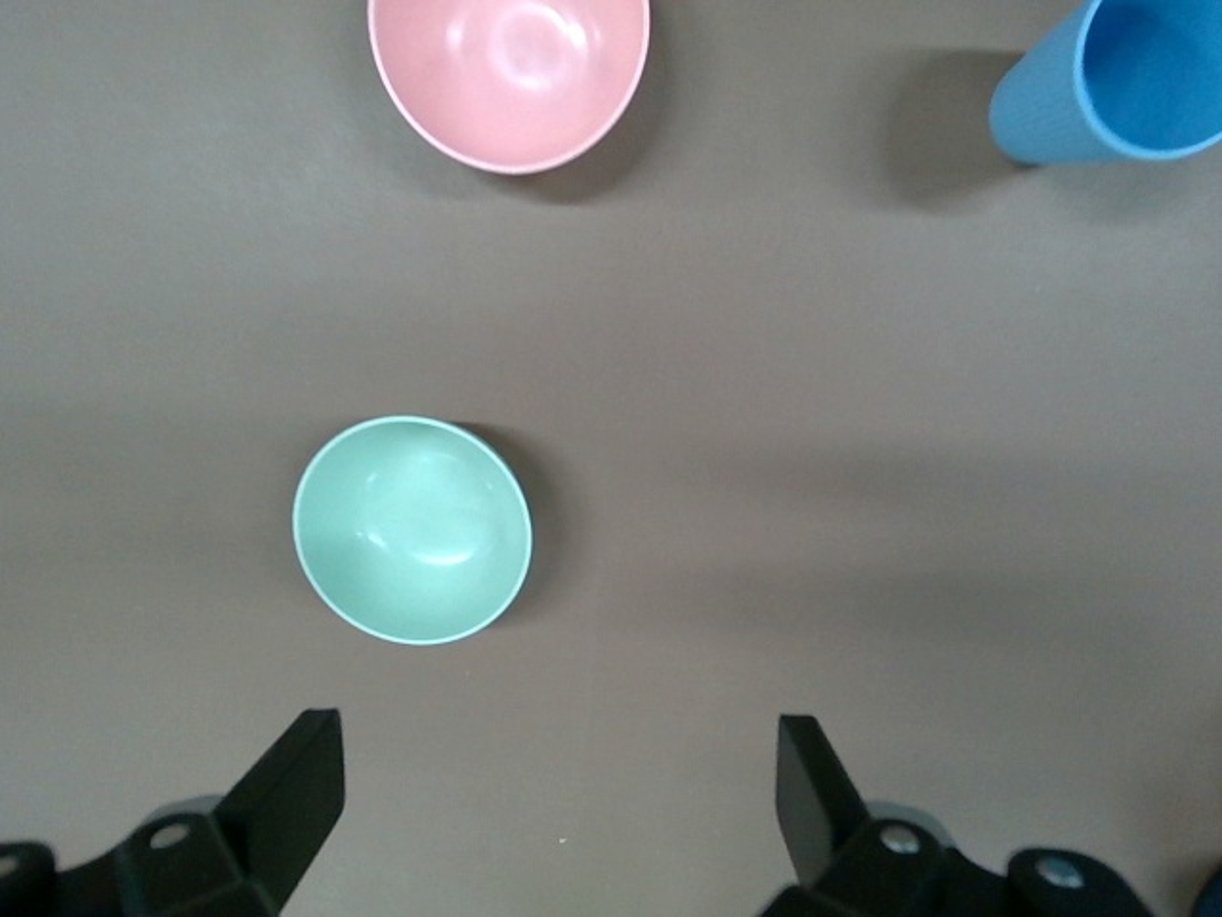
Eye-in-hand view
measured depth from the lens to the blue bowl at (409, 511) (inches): 18
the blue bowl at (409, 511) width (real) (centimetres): 13
